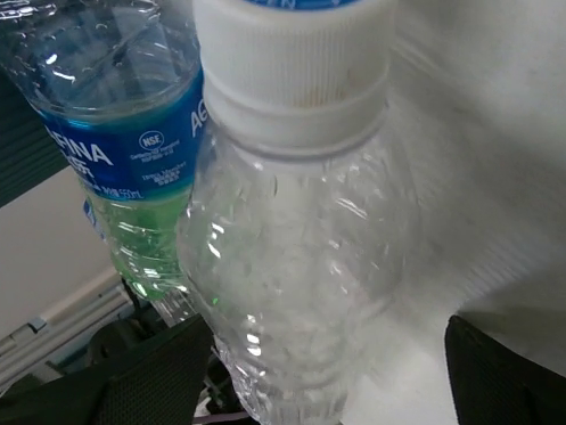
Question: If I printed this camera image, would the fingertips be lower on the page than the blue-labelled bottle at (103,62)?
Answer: Yes.

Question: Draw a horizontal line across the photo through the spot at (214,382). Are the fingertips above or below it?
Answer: Above.

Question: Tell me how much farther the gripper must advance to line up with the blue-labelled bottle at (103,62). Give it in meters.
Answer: Approximately 0.060 m.

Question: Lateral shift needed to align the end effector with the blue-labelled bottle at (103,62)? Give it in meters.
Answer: 0.073 m to the left.

